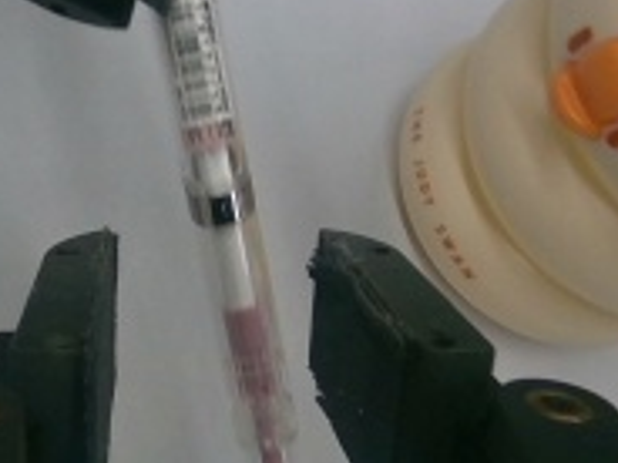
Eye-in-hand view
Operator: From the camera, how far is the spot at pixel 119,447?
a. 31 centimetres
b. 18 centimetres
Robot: b. 18 centimetres
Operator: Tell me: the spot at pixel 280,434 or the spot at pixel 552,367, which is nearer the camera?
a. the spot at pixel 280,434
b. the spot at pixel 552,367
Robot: a. the spot at pixel 280,434
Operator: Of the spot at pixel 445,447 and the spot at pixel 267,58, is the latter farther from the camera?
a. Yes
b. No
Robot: a. Yes
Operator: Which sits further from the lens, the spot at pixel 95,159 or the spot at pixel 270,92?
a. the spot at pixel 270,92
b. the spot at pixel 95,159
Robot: a. the spot at pixel 270,92
